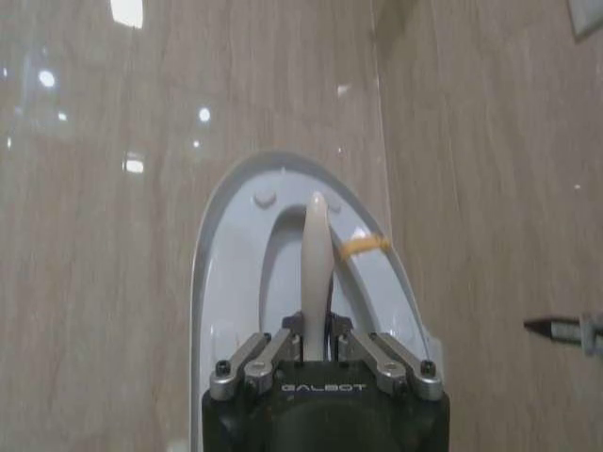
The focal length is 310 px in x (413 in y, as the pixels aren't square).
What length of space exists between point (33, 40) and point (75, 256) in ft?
1.24

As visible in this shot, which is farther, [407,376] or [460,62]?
[460,62]

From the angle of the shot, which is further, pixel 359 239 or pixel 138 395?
pixel 138 395

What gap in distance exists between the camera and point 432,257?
889 mm

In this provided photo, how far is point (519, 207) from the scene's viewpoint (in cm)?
68.3

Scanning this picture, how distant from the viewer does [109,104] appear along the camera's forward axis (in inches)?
28.45

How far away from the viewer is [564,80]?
618mm

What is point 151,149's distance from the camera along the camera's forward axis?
0.75m

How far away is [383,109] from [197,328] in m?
0.93

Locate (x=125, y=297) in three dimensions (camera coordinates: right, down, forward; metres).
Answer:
(-0.391, 0.114, 0.661)

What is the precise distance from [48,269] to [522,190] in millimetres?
1019

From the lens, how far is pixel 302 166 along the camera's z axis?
2.096ft

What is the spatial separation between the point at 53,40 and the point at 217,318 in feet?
2.22

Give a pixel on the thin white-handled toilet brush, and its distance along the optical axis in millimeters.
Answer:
(317, 273), 209 millimeters

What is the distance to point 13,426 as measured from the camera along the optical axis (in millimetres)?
547

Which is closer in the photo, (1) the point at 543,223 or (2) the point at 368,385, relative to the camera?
(2) the point at 368,385

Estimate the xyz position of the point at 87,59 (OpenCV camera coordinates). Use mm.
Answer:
(-515, -297, 717)

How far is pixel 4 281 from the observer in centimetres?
58.3
